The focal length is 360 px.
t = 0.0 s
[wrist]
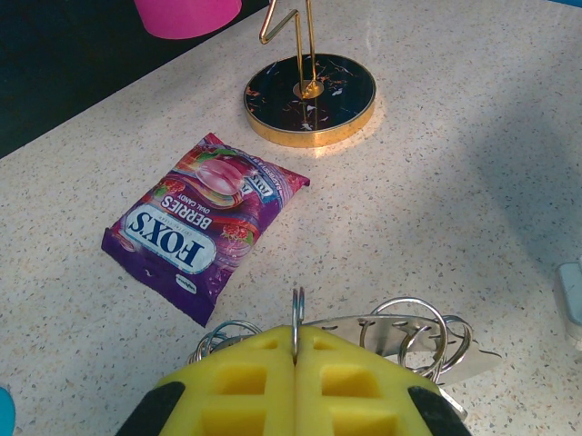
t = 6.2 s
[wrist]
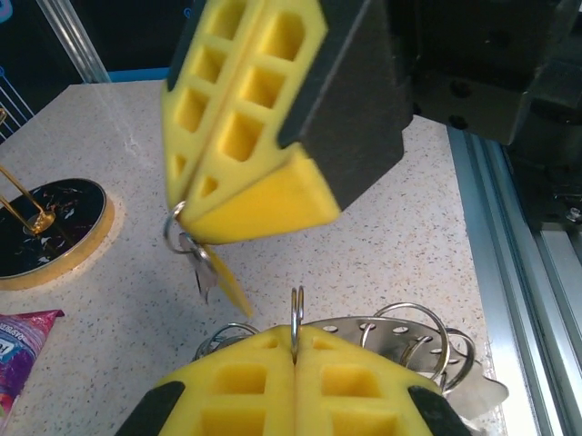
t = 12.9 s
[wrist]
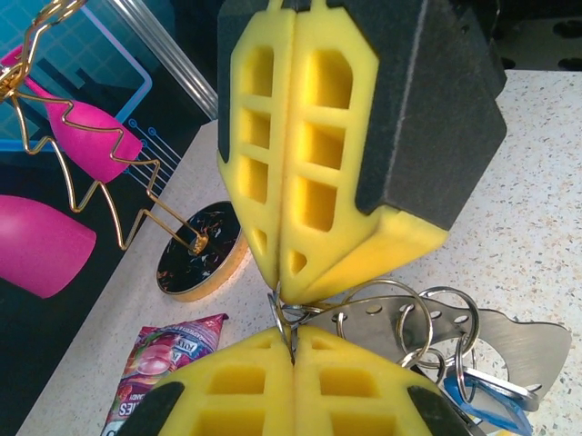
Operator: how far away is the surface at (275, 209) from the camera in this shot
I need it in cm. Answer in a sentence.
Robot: Along the camera's viewing axis, the surface at (275, 209) is 7.8 centimetres out.
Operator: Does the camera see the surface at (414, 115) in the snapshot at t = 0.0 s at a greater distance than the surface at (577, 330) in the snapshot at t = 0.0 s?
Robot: yes
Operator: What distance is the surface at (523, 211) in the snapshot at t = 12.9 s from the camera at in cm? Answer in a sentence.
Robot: The depth of the surface at (523, 211) in the snapshot at t = 12.9 s is 28.8 centimetres.
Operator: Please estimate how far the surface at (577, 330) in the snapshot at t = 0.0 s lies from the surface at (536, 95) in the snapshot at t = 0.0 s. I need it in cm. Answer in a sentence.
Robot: The direct distance between the surface at (577, 330) in the snapshot at t = 0.0 s and the surface at (536, 95) in the snapshot at t = 0.0 s works out to 33.5 centimetres.
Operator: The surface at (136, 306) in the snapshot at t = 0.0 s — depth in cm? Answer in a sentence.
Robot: The estimated depth of the surface at (136, 306) in the snapshot at t = 0.0 s from the camera is 29.9 centimetres.
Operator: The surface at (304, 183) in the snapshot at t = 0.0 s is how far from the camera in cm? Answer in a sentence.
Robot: The camera is separated from the surface at (304, 183) in the snapshot at t = 0.0 s by 35.0 centimetres.
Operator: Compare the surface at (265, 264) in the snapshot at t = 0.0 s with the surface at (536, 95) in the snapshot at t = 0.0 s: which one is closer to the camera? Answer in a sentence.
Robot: The surface at (265, 264) in the snapshot at t = 0.0 s and the surface at (536, 95) in the snapshot at t = 0.0 s differ in depth, and the closer of them is the surface at (265, 264) in the snapshot at t = 0.0 s.
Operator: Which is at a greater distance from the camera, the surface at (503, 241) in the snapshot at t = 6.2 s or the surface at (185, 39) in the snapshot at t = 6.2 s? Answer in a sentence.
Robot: Ranking the surface at (503, 241) in the snapshot at t = 6.2 s and the surface at (185, 39) in the snapshot at t = 6.2 s by depth, the farther comes out as the surface at (503, 241) in the snapshot at t = 6.2 s.
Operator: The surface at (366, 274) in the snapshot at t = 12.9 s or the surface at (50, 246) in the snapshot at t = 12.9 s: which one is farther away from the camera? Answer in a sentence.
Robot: For the surface at (366, 274) in the snapshot at t = 12.9 s versus the surface at (50, 246) in the snapshot at t = 12.9 s, the deeper object is the surface at (50, 246) in the snapshot at t = 12.9 s.
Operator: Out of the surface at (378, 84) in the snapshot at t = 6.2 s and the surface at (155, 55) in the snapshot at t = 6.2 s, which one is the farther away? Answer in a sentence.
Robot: Of the surface at (378, 84) in the snapshot at t = 6.2 s and the surface at (155, 55) in the snapshot at t = 6.2 s, the one with the larger depth is the surface at (155, 55) in the snapshot at t = 6.2 s.
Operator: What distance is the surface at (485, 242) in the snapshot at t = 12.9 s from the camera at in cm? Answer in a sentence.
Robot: Along the camera's viewing axis, the surface at (485, 242) in the snapshot at t = 12.9 s is 28.9 centimetres out.
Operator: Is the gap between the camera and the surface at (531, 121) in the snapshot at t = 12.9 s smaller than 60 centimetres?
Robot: yes
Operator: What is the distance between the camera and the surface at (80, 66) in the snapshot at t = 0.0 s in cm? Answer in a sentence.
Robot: Seen from the camera, the surface at (80, 66) in the snapshot at t = 0.0 s lies at a depth of 44.6 centimetres.
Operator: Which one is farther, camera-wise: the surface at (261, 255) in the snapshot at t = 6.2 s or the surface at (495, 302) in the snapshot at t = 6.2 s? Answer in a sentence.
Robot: Of the surface at (261, 255) in the snapshot at t = 6.2 s and the surface at (495, 302) in the snapshot at t = 6.2 s, the one sitting further away is the surface at (261, 255) in the snapshot at t = 6.2 s.
